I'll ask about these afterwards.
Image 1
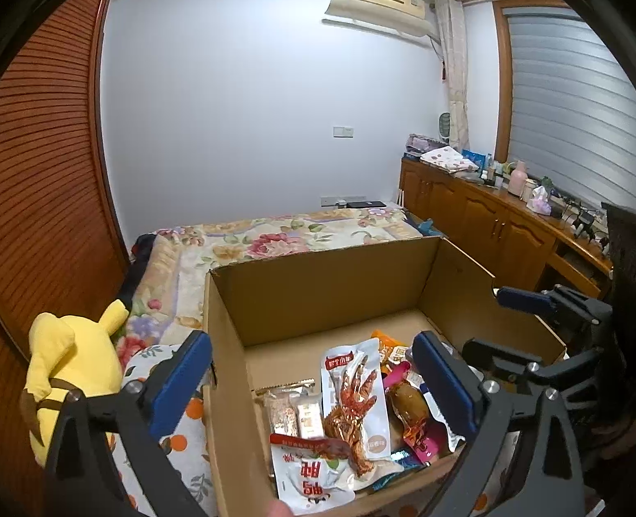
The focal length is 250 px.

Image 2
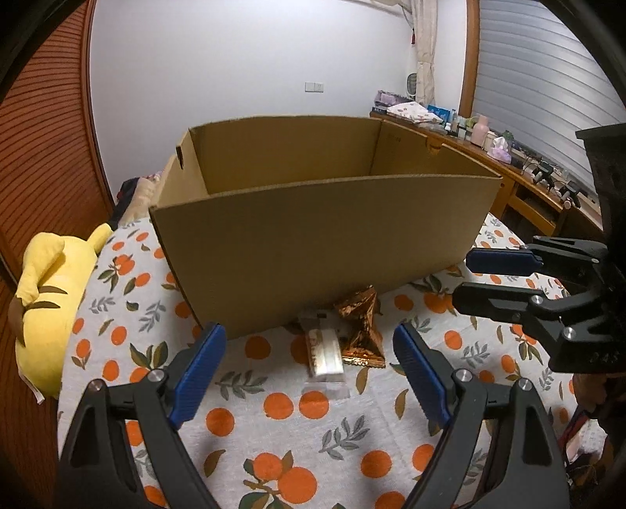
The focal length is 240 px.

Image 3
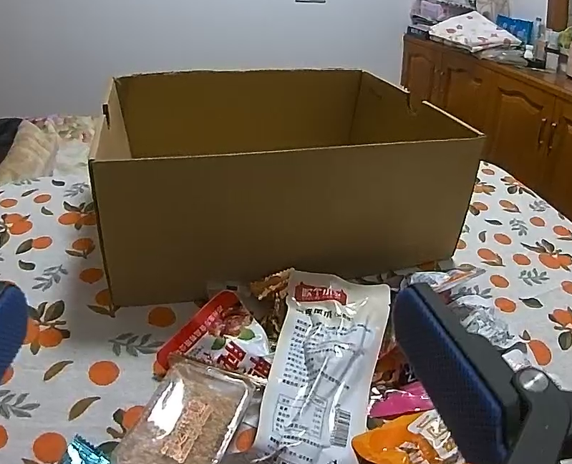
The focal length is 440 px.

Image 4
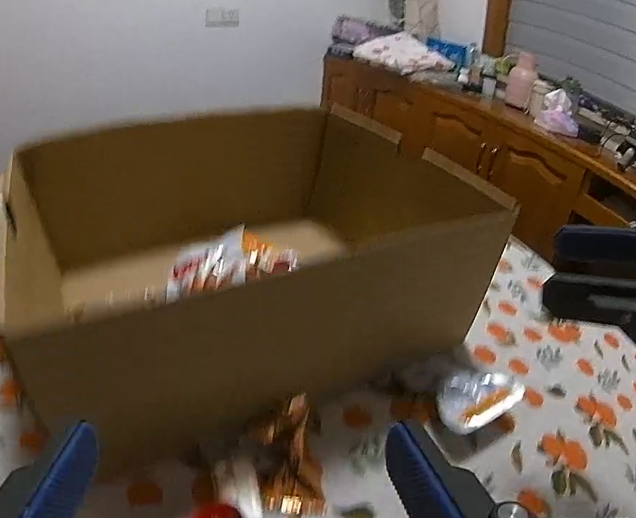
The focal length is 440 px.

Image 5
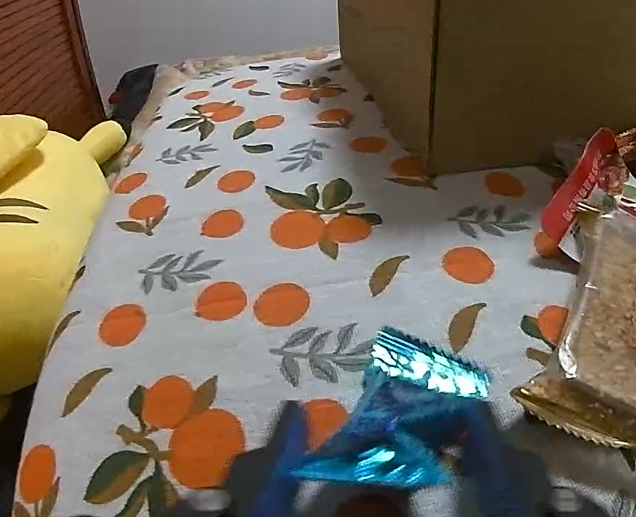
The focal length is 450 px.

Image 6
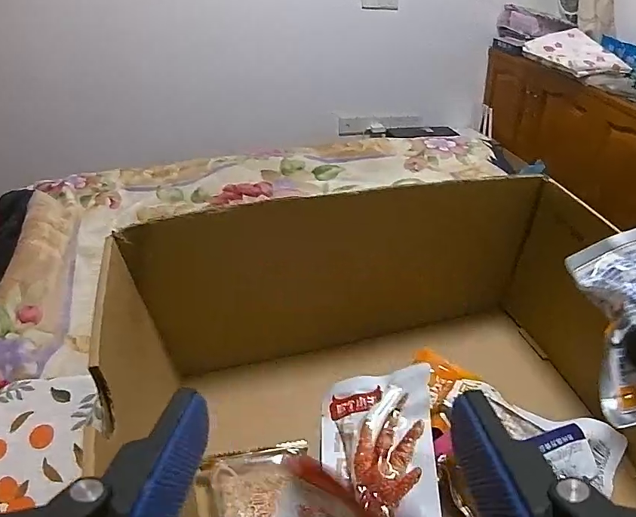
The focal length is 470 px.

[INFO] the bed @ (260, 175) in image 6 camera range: 1.22 m
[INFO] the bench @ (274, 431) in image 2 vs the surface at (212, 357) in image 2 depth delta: 0.03 m
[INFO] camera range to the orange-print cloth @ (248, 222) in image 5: 0.21 m
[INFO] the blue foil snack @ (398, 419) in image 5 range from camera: 0.10 m
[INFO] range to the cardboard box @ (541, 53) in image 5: 0.18 m
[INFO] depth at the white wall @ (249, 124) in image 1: 1.62 m
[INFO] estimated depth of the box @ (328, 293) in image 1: 0.31 m
